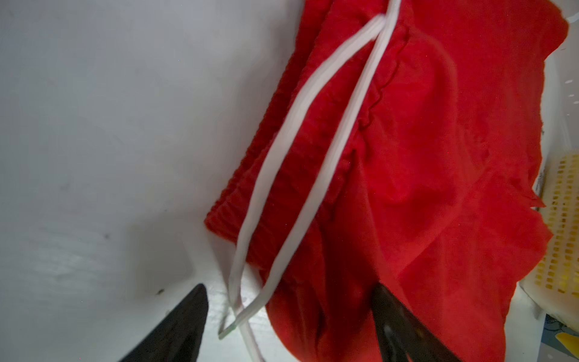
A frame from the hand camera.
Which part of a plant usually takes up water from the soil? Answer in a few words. The roots
Find the distance between pixel (203, 32) and the camera. Answer in cm. Roughly is fine. 10
Which object lies further away from the lens, pixel (141, 200) or pixel (498, 177)? pixel (498, 177)
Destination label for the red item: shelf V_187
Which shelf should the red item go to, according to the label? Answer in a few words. Shelf V_187
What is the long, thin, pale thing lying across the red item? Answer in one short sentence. It is a white drawstring.
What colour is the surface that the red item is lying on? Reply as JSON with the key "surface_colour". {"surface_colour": "white"}
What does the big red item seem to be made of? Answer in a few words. Soft woven fabric
